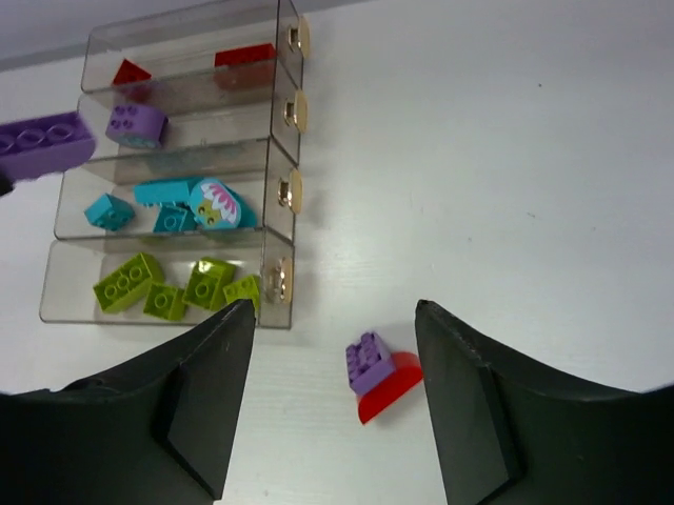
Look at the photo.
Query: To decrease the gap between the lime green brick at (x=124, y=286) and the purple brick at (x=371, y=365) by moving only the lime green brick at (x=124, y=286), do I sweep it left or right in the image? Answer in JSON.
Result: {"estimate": "right"}
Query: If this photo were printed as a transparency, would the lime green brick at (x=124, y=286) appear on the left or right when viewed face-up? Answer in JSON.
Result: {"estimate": "left"}
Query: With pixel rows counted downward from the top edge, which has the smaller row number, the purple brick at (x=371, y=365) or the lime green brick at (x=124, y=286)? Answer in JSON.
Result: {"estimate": "the lime green brick"}
